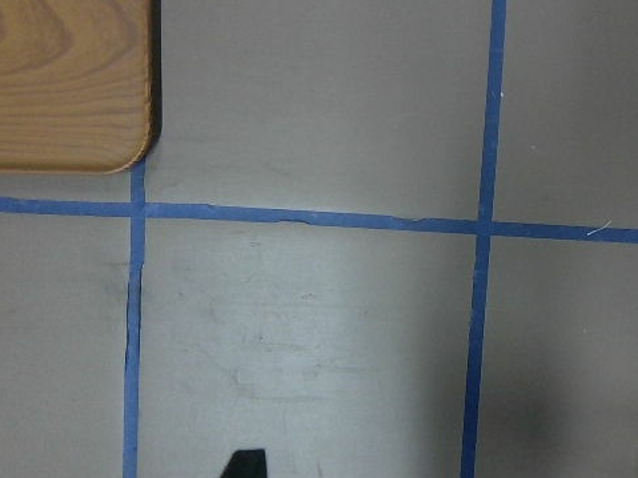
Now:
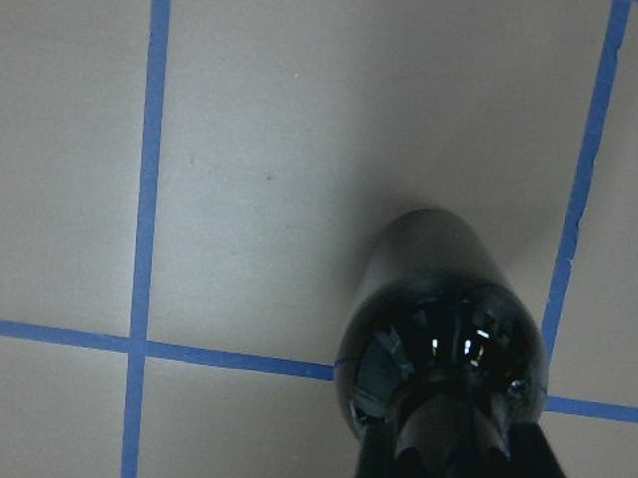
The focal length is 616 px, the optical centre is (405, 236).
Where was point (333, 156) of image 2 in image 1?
[614, 389]
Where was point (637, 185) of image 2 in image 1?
out of view
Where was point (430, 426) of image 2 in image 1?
moved
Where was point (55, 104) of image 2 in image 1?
[396, 369]
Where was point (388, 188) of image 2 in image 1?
out of view
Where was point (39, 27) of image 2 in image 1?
[385, 313]
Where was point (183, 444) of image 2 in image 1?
out of view
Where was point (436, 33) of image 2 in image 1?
out of view
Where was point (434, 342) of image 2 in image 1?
out of view
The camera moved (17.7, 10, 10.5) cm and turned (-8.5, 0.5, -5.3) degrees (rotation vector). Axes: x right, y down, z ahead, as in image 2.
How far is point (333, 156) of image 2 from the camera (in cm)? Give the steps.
In image 1: (614, 389)
Lens distortion: small
Without the rotation = (614, 389) rotated by (8.5, -0.5, 5.3) degrees = (592, 312)
Parallax in x = 592 - 333 = 259 px
Pixels from centre = 592 - 405 = 187 px
Depth = (focal length * move right - pixels from centre * move ahead) / parallax = (616 * 17.7 - 187 * 10.5) / 259 = (10903.2 - 1963.5) / 259 = 8939.7 / 259 = 34.5 cm
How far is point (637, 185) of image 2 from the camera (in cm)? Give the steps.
In image 1: out of view, so can't triangulate
Depth ~ 34.7 cm
